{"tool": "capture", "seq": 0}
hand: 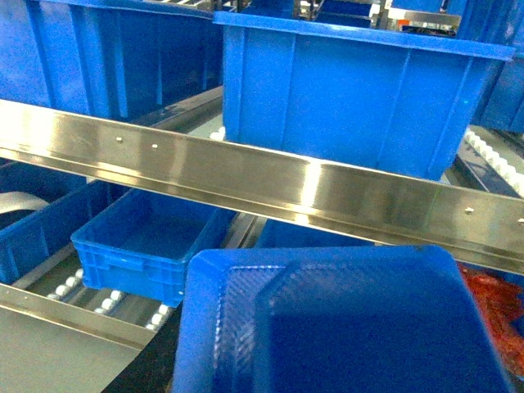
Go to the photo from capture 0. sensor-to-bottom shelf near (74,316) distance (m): 0.840
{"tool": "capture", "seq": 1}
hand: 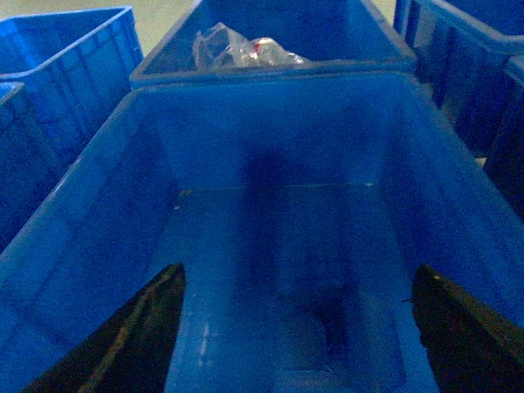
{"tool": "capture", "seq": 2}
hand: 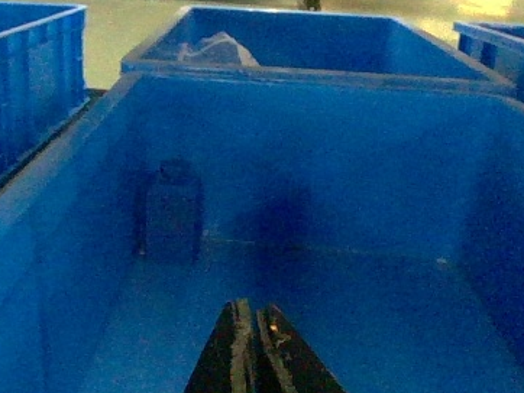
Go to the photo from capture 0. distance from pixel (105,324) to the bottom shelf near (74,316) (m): 0.093
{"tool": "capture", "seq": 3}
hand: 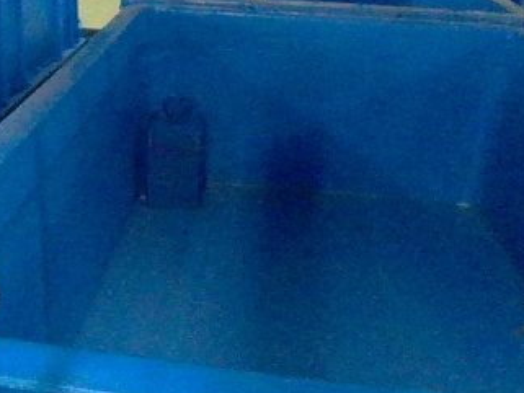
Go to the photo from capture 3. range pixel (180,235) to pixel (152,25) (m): 0.171
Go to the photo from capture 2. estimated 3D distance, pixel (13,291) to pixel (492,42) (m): 0.739
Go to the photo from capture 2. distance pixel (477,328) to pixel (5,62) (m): 0.544
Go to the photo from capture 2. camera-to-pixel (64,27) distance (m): 0.828
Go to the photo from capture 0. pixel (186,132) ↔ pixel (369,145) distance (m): 0.288
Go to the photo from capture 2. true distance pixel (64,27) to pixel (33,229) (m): 0.658
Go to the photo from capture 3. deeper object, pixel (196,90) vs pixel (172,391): pixel (196,90)
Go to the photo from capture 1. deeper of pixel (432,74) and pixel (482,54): pixel (432,74)
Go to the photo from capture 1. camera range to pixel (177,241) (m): 0.424
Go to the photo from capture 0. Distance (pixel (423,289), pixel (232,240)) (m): 1.103
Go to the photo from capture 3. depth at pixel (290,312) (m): 0.443
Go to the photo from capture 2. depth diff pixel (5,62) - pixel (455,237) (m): 0.096
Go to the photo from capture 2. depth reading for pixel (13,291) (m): 0.237
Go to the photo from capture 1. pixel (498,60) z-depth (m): 0.385
